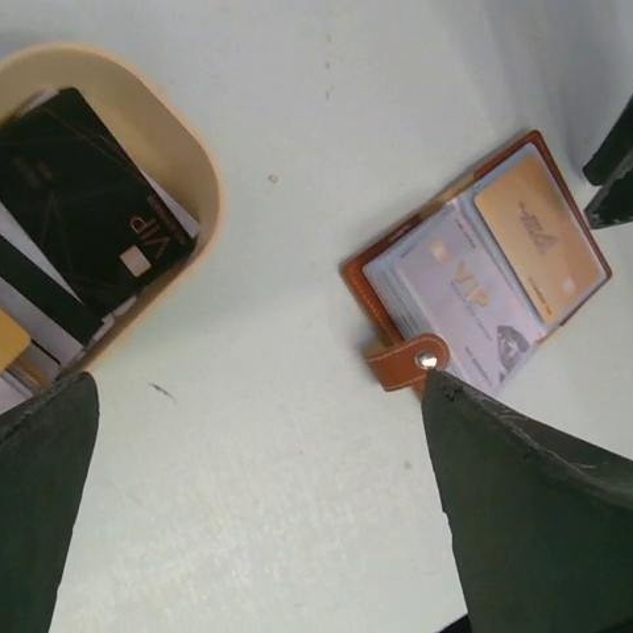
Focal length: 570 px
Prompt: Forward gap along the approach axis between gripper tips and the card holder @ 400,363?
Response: 75 mm

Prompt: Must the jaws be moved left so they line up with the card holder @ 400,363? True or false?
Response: false

